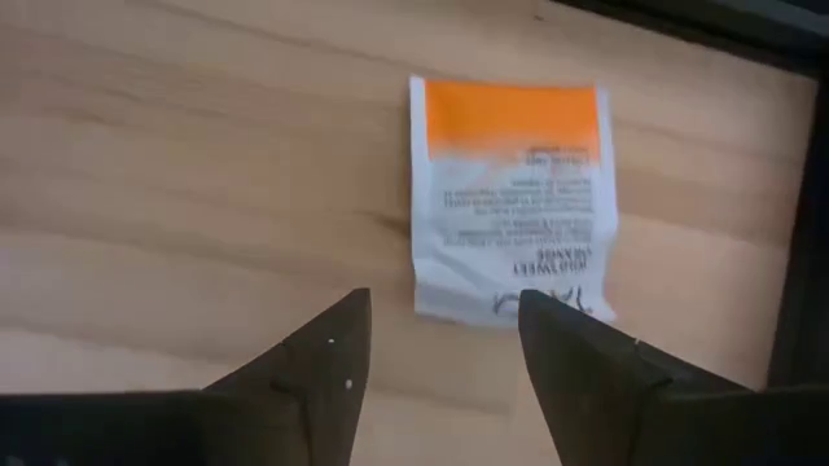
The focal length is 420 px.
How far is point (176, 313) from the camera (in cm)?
12.1
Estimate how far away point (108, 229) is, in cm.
11.8
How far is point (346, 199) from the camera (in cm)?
12.7
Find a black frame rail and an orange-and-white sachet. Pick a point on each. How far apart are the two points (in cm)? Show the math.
Black frame rail: at (807, 194), depth ≈ 14.8 cm
Orange-and-white sachet: at (511, 194), depth ≈ 13.4 cm
Difference in the image plane ≈ 10.9 cm
Depth difference = 14.8 - 13.4 = 1.4 cm
Straight-line distance = √(difference in the image plane² + depth difference²) = √(10.9² + 1.4²) = 11.0 cm
